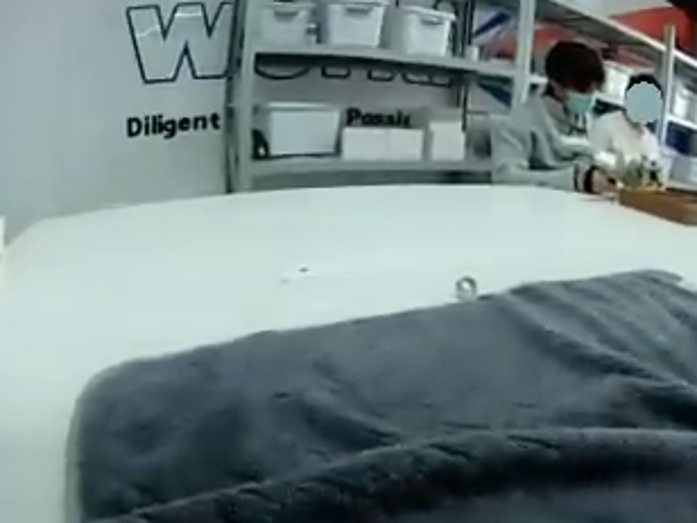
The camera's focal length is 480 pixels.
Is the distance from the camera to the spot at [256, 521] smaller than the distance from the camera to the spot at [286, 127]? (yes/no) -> Yes
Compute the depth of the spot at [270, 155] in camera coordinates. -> 236.9 centimetres
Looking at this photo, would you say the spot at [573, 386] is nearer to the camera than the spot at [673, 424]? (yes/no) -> No
